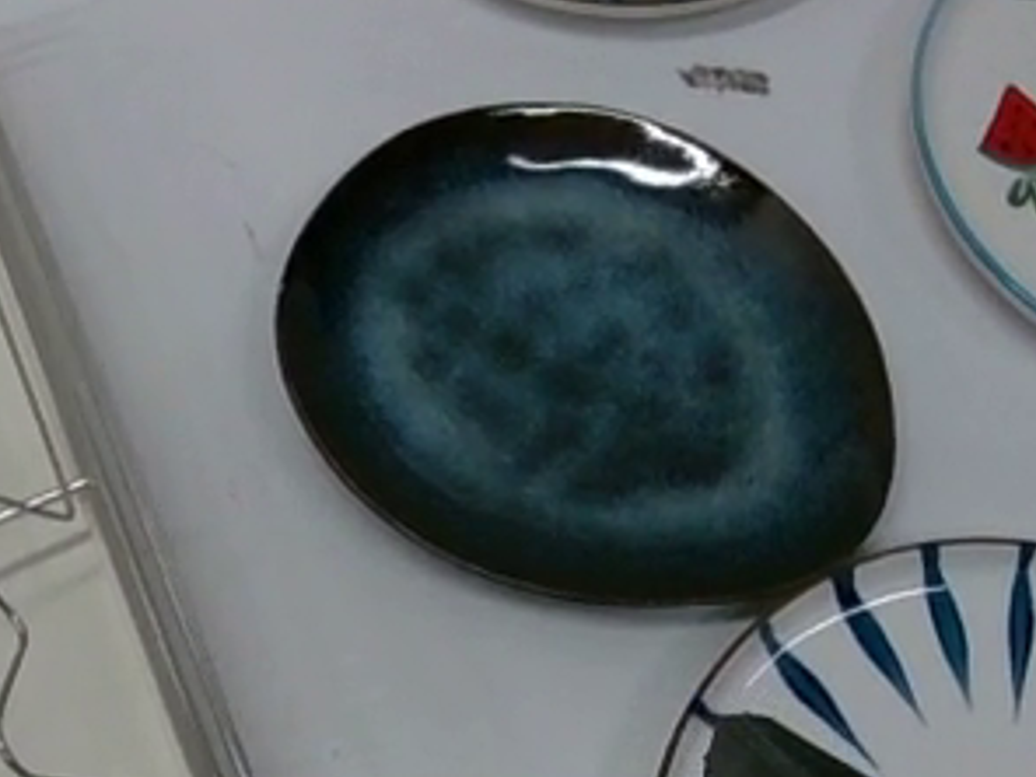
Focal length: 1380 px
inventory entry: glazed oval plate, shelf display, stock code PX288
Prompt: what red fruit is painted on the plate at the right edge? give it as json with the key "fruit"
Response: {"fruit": "watermelon"}

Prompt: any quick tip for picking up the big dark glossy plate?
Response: grip the rim gently, it could chip

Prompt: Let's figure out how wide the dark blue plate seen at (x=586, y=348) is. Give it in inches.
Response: 7.3

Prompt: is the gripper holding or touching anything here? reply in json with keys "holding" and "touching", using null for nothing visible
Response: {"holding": null, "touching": null}

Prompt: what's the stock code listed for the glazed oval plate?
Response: the stock code is PX288.

